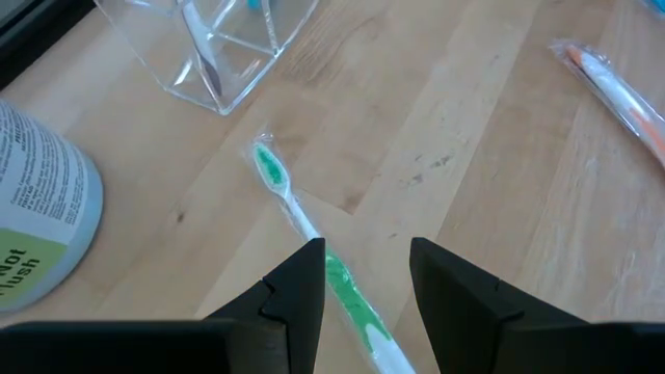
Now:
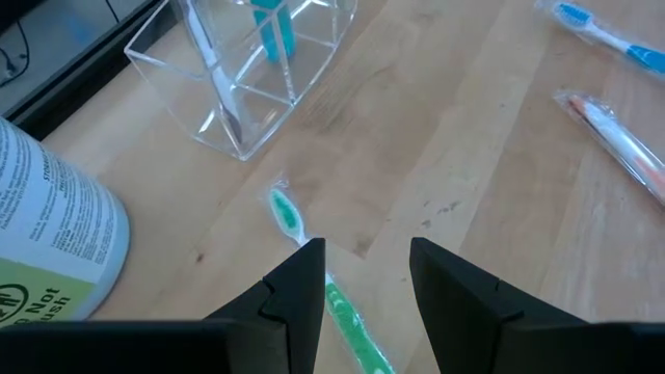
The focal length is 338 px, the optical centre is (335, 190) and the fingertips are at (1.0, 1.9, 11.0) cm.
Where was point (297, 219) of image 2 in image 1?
[283, 175]
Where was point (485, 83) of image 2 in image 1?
[479, 33]
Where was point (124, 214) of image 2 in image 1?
[95, 172]
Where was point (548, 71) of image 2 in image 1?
[545, 19]
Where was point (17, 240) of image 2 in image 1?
out of view
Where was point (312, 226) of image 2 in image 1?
[299, 182]
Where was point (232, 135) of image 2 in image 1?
[211, 88]
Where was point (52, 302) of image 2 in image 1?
[19, 264]
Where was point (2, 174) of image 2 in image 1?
out of view
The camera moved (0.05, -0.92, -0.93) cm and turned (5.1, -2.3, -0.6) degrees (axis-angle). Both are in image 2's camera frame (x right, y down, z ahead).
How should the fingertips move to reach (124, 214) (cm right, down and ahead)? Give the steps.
Same point in image 1: (95, 172)
Lens distortion: small
With the camera's turn undone = (95, 172) rotated by (-5.1, 2.3, 0.6) degrees = (115, 200)
Disparity in y = 200 − 214 = -14 px
Pixels from centre = 200 − 190 = 10 px
Depth = (focal length × move down − pixels from centre × move ahead) ÷ disparity = (338 × (-0.92) − 10 × (-0.93)) ÷ (-14) = (-310.96 − (-9.3)) ÷ (-14) = -301.66 ÷ (-14) = 21.5 cm
Right of the camera = (x − centre x) × depth ÷ focal length = (124 − 335) × 21.5 ÷ 338 = -13.4 cm
Down from the camera = (y − centre y) × depth ÷ focal length = (214 − 190) × 21.5 ÷ 338 = 1.5 cm
From the fingertips = (right, down, depth) − fingertips = (-13.4, 1.5, 21.5) − (1.0, 1.9, 11.0) = (-14.4, -0.4, 10.5) cm
Between the fingers? no
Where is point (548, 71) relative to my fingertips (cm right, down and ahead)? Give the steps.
Same point in image 1: (545, 19)
Lens distortion: small, but the shift is too small to rely on once the turn is undone
Depth ≈ 25.2 cm
Right of the camera ≈ 16.1 cm
Down from the camera ≈ -9.0 cm
From the fingertips = (right, down, depth) − fingertips = (16.1, -9.0, 25.2) − (1.0, 1.9, 11.0) = (15.1, -10.9, 14.2) cm
Between the fingers? no
